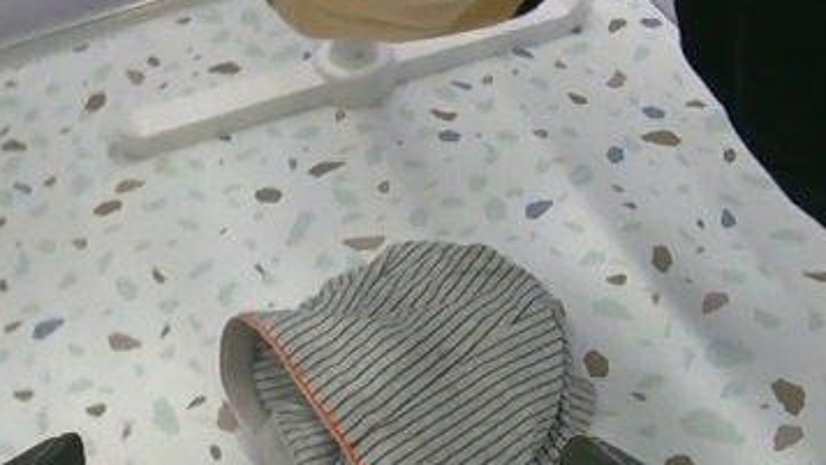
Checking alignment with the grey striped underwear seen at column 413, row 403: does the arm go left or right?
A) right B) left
A)
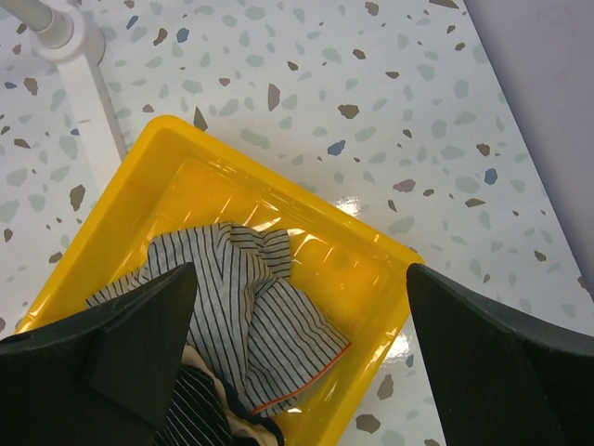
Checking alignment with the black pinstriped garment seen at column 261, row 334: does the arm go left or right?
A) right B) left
B)
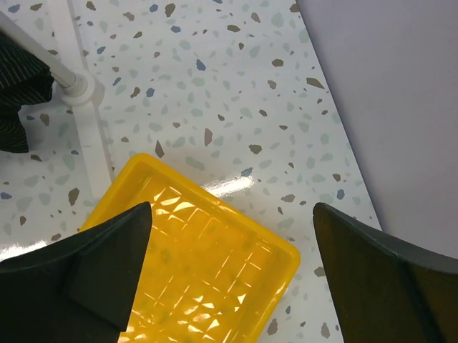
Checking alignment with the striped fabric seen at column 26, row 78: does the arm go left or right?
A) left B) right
A)
